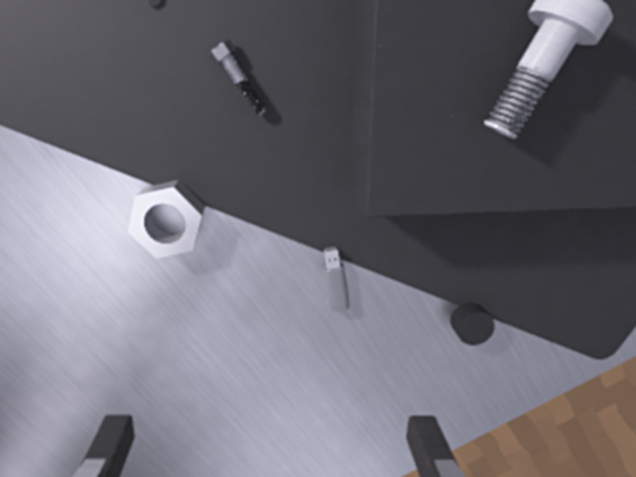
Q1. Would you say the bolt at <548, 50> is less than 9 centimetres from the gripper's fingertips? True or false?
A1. false

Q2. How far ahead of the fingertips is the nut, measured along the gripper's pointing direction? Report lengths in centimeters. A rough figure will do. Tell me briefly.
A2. The nut: 20 centimetres.

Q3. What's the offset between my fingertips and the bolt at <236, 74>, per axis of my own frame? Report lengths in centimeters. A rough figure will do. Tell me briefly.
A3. I'd say 2 centimetres left, 8 centimetres up and 20 centimetres forward.

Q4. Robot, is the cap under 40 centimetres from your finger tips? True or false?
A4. true

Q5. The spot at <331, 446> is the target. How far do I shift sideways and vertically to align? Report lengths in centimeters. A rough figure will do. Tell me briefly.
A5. Just 4 centimetres right and 19 centimetres down.

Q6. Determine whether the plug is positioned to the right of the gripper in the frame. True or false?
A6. true

